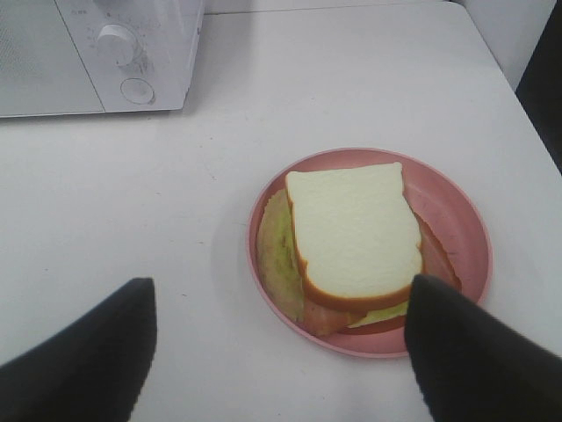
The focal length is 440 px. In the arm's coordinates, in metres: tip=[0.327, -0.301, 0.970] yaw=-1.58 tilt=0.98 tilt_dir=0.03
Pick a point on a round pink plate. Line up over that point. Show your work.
Round pink plate: pixel (461, 223)
Spot straight below the gripper: below the image
Offset right in the image ≈ 0.160 m
Offset up in the image ≈ 0.167 m
Image right, in the arm's axes = (cos(yaw), sin(yaw)) = (cos(-1.58), sin(-1.58)) = (-0.009, -1.000)
Image up, in the arm's axes = (-sin(yaw), cos(yaw)) = (1.000, -0.009)
Move = offset right * image right + offset up * image up = 0.160 * (-0.009, -1.000) + 0.167 * (1.000, -0.009) = (0.166, -0.162) m
New position = tip + move = (0.327, -0.301) + (0.166, -0.162) = (0.493, -0.463) m
Distance to move = sqrt(0.166^2 + (-0.162)^2) = 0.232 m
Lined up already (within 0.02 m)? 0.232 >= 0.02, so no
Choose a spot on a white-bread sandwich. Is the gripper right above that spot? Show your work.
White-bread sandwich: pixel (350, 233)
Spot straight below the gripper: below the image
Offset right in the image ≈ 0.052 m
Offset up in the image ≈ 0.135 m
Image right, in the arm's axes = (cos(yaw), sin(yaw)) = (cos(-1.58), sin(-1.58)) = (-0.009, -1.000)
Image up, in the arm's axes = (-sin(yaw), cos(yaw)) = (1.000, -0.009)
Move = offset right * image right + offset up * image up = 0.052 * (-0.009, -1.000) + 0.135 * (1.000, -0.009) = (0.135, -0.053) m
New position = tip + move = (0.327, -0.301) + (0.135, -0.053) = (0.462, -0.354) m
Distance to move = sqrt(0.135^2 + (-0.053)^2) = 0.145 m
Lined up (within 0.02 m)? 0.145 >= 0.02, so no
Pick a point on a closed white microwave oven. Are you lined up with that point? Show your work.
Closed white microwave oven: pixel (97, 52)
Spot straight below the gripper: below the image
Offset right in the image ≈ -0.194 m
Offset up in the image ≈ 0.341 m
Image right, in the arm's axes = (cos(yaw), sin(yaw)) = (cos(-1.58), sin(-1.58)) = (-0.009, -1.000)
Image up, in the arm's axes = (-sin(yaw), cos(yaw)) = (1.000, -0.009)
Move = offset right * image right + offset up * image up = -0.194 * (-0.009, -1.000) + 0.341 * (1.000, -0.009) = (0.343, 0.191) m
New position = tip + move = (0.327, -0.301) + (0.343, 0.191) = (0.670, -0.110) m
Distance to move = sqrt(0.343^2 + 0.191^2) = 0.393 m
Lined up (within 0.02 m)? 0.393 >= 0.02, so no
